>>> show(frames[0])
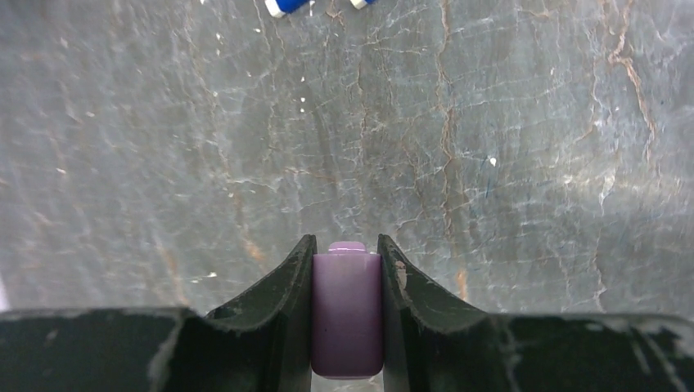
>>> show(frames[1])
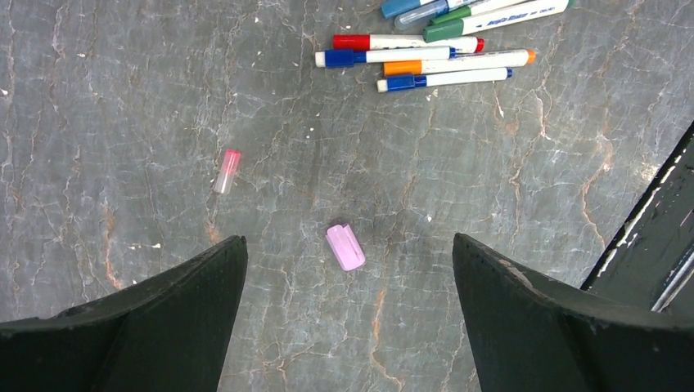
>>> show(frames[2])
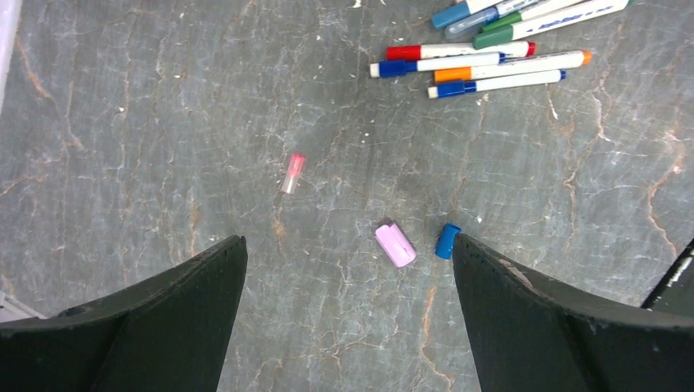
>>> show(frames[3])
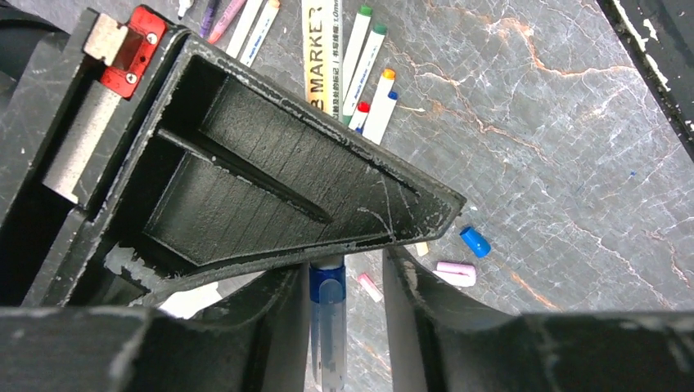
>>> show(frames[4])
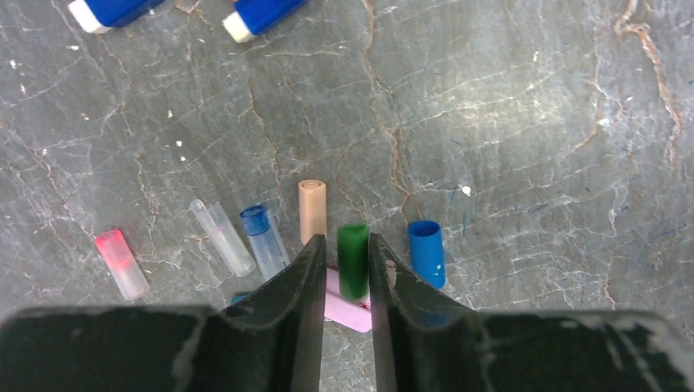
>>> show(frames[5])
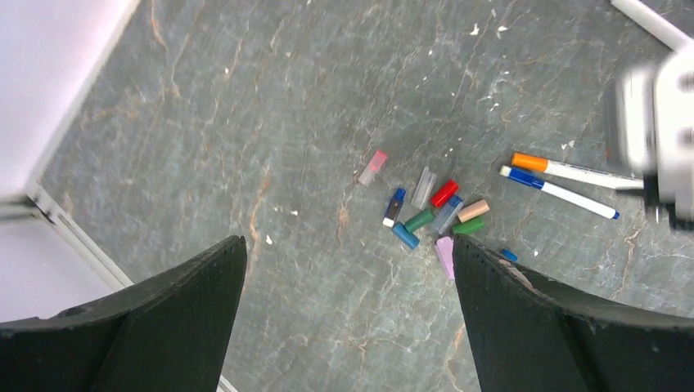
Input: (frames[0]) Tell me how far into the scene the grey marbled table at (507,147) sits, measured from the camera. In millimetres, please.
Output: 214 mm
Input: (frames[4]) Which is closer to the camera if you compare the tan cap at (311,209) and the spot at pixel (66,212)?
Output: the tan cap at (311,209)
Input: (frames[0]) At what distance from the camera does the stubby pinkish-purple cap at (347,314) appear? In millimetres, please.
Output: 111 mm
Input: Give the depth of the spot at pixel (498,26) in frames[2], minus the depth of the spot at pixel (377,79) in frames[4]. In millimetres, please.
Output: 148 mm
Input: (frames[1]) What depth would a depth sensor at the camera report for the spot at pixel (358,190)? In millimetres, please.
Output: 318 mm
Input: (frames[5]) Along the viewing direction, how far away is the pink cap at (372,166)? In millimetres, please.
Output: 371 mm
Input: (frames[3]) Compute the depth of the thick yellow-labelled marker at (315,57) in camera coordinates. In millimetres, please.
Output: 94 mm
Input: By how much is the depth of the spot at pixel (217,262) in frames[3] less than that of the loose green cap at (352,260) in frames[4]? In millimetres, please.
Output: 43 mm
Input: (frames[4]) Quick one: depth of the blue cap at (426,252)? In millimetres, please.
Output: 157 mm
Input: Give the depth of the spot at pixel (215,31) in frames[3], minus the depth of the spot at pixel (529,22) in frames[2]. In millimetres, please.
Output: 133 mm
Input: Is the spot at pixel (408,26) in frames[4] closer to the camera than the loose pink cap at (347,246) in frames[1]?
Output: yes
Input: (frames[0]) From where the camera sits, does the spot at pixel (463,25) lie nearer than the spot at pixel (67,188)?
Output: yes
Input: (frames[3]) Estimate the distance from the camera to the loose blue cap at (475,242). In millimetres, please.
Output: 353 mm
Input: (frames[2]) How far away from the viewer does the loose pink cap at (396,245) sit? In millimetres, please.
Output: 332 mm
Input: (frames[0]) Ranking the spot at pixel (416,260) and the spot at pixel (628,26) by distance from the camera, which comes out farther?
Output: the spot at pixel (416,260)
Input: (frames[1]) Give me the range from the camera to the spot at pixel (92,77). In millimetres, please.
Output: 305 mm
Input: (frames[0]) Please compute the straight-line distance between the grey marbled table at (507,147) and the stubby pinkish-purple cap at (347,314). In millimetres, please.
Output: 156 mm
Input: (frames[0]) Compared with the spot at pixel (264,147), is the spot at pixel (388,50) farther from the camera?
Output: no
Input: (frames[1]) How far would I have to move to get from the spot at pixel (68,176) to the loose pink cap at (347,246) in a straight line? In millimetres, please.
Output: 264 mm
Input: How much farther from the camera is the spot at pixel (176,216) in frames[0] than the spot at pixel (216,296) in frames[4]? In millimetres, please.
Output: 112 mm
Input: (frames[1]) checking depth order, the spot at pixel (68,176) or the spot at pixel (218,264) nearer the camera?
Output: the spot at pixel (218,264)
